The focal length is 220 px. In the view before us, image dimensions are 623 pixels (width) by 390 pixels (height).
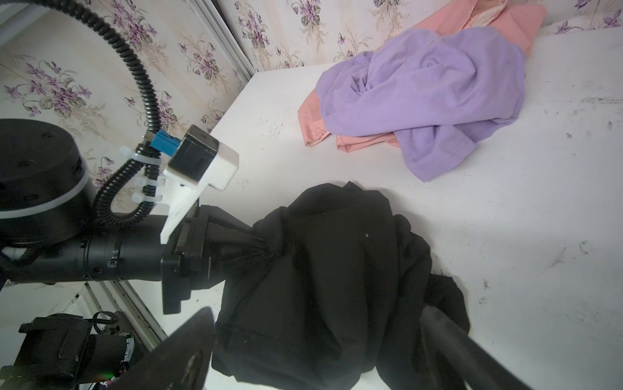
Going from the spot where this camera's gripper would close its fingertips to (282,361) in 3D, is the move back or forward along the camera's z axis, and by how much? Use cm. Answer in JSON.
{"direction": "forward", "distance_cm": 10.5}

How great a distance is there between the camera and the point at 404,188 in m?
0.34

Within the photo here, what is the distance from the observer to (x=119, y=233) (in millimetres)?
185

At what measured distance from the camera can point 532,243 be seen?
247 mm

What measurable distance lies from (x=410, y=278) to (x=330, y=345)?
0.11 metres

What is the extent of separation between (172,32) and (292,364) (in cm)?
82.9

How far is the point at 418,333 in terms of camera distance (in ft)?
0.70

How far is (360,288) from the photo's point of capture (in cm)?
22.8

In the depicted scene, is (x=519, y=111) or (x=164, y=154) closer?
(x=164, y=154)

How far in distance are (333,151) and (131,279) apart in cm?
35.5

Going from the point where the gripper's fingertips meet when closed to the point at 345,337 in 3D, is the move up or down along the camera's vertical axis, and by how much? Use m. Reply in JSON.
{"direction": "down", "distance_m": 0.078}

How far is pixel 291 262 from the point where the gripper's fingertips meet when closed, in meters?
0.15

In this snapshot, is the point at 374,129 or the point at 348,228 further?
the point at 374,129

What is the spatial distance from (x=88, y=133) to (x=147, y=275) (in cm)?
57.4

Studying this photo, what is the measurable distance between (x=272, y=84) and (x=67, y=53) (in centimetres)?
47.1

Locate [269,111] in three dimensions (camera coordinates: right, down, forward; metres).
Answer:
(-0.133, -0.218, 0.627)

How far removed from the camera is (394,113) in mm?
316

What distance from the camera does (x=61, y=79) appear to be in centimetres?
49.0

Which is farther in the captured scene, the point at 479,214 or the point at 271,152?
the point at 271,152

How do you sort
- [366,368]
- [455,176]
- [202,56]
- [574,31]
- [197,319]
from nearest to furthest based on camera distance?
[197,319] < [366,368] < [455,176] < [574,31] < [202,56]

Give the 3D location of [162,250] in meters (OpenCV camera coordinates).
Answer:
(-0.136, 0.047, 0.193)

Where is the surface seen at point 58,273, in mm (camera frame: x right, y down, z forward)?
(-202, 59, 172)

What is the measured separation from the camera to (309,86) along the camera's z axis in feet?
1.99

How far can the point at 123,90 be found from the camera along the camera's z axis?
575 mm

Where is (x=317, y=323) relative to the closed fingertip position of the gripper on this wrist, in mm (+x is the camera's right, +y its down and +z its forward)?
(3, 75, 129)

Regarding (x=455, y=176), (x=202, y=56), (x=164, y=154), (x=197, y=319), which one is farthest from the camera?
(x=202, y=56)

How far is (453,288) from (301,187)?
28.2cm
